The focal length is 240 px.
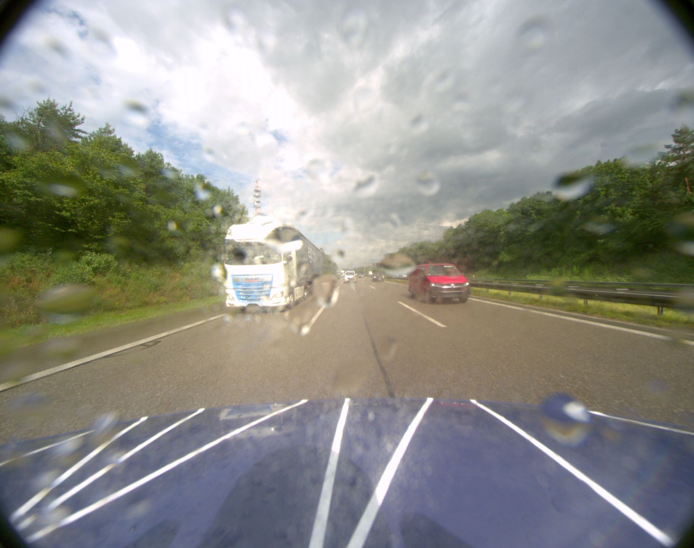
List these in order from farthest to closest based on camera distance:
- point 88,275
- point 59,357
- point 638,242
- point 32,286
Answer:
point 638,242 > point 88,275 > point 32,286 > point 59,357

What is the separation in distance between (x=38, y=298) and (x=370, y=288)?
20645mm

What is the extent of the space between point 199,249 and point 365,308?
75.5 feet

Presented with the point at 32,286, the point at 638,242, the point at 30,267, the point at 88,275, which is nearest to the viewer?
the point at 32,286

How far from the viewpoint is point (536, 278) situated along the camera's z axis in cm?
3653

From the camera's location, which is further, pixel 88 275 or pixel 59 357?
pixel 88 275

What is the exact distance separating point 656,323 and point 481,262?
63.5 meters

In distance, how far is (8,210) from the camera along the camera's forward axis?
438 inches

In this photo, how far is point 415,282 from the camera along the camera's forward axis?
13.4 meters

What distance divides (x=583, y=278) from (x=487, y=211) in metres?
41.3

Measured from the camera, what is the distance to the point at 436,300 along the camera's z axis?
1309cm

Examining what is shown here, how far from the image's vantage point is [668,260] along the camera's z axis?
2668cm

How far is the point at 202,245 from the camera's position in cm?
2709

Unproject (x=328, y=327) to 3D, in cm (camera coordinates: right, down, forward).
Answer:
(-62, 158, 759)

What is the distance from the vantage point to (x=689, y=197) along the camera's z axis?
104ft

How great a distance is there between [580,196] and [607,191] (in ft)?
10.2

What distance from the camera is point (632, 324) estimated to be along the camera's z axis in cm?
640

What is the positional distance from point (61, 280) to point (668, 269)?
160 ft

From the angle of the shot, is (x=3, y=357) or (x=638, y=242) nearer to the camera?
(x=3, y=357)

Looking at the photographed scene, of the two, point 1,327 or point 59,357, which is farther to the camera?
point 1,327

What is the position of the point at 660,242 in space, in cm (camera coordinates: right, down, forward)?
(3802, -417, 2964)

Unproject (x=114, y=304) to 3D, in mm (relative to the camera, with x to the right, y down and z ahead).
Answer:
(-11569, 1347, 12040)

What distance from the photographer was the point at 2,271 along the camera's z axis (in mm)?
9764
